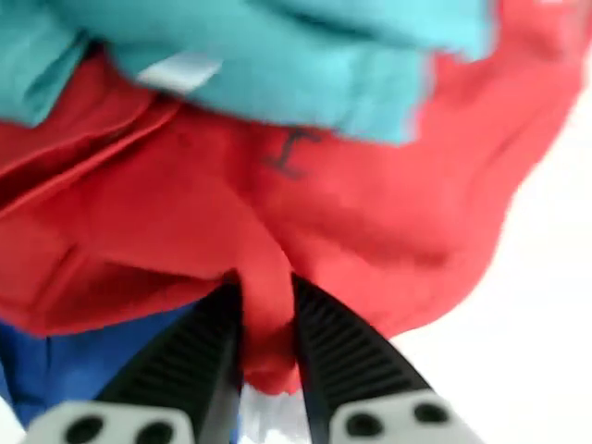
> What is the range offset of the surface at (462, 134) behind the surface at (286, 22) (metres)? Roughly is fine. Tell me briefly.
The surface at (462, 134) is 0.04 meters farther back.
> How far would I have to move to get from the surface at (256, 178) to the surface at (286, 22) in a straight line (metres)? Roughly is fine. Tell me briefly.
The distance is about 0.05 meters.
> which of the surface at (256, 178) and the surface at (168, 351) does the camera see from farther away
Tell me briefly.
Probably the surface at (256, 178).
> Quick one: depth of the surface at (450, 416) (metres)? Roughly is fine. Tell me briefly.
0.07 meters, roughly.
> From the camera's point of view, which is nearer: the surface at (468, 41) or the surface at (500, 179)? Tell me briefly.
Should be the surface at (468, 41).
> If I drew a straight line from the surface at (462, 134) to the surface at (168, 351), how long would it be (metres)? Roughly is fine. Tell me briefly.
Around 0.11 meters.
